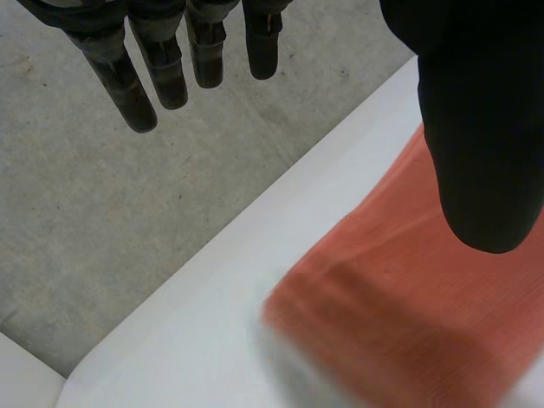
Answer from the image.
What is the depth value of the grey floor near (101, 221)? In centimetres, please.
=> 59.1 centimetres
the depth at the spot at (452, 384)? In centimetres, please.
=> 17.0 centimetres
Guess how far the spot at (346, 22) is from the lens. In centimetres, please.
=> 70.3 centimetres
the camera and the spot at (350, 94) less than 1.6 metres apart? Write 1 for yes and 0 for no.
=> 1
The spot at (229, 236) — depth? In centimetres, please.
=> 59.6 centimetres
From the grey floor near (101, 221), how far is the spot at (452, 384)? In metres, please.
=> 0.575 metres
